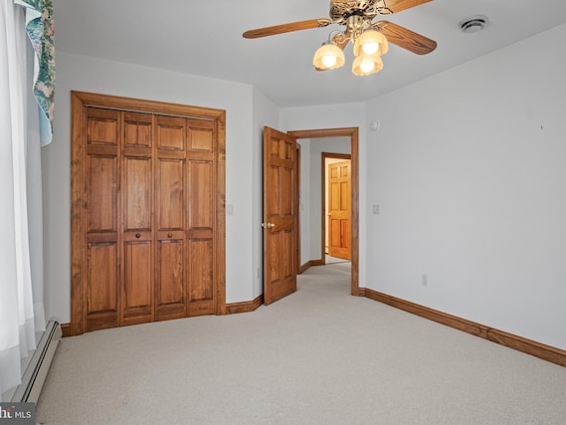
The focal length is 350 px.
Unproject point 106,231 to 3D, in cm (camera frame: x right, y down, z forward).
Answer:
(-167, 18, 333)

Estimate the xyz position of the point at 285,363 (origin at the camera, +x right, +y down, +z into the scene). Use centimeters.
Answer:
(2, 110, 255)

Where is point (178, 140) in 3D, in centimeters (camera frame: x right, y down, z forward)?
(-108, -74, 362)

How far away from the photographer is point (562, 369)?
2490 mm

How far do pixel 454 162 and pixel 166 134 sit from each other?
9.45ft

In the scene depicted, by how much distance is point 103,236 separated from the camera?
10.9ft

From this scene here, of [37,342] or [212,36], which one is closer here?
[37,342]

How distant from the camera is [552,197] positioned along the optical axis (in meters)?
2.65

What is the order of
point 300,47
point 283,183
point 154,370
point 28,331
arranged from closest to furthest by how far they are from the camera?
point 28,331, point 154,370, point 300,47, point 283,183

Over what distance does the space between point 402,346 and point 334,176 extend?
5.64 meters

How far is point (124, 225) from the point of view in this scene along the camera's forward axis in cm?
339

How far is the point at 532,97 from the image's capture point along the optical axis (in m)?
2.79

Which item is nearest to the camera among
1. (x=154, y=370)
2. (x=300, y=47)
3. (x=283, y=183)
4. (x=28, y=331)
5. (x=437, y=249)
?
(x=28, y=331)

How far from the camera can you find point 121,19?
2540mm

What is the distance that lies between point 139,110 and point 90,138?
53cm

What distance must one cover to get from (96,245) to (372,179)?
318cm

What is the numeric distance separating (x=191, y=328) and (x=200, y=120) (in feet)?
6.92

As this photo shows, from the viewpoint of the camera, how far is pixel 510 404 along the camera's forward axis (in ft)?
6.68

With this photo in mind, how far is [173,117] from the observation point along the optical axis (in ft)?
11.8

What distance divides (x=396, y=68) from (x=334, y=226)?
16.5 feet

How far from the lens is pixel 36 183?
2288 millimetres

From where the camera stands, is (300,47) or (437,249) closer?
(300,47)

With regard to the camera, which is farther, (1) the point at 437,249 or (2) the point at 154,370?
(1) the point at 437,249
